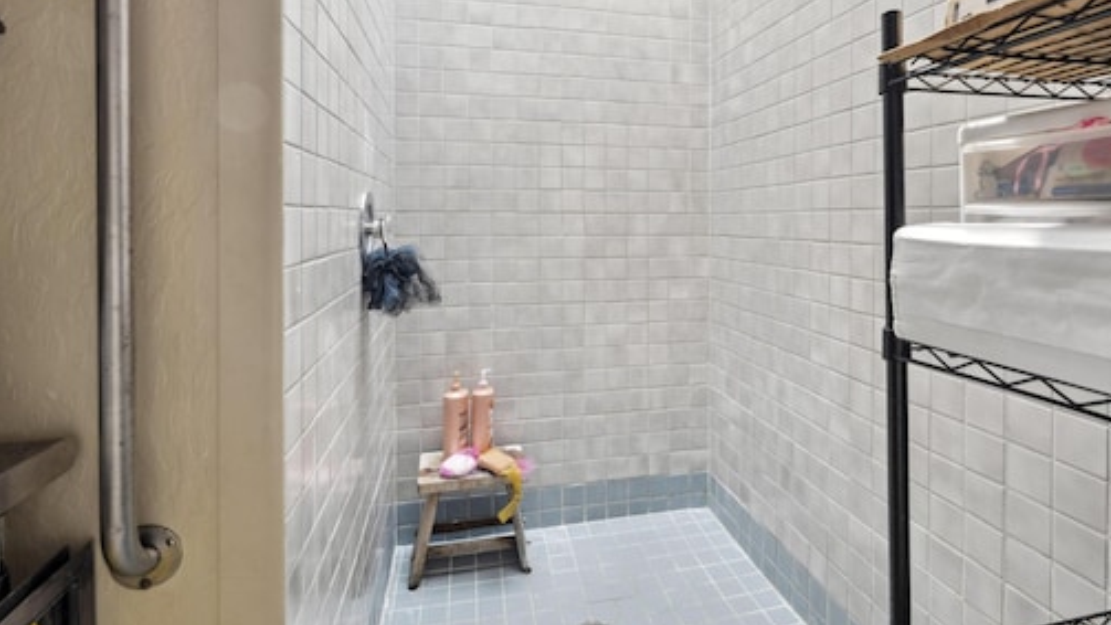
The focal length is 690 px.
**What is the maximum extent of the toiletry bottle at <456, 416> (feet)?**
0.8

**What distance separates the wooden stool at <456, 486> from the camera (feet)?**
6.3

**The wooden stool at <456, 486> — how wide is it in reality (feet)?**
1.2

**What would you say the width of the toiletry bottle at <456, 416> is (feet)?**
0.2

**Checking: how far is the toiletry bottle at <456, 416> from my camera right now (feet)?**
6.6

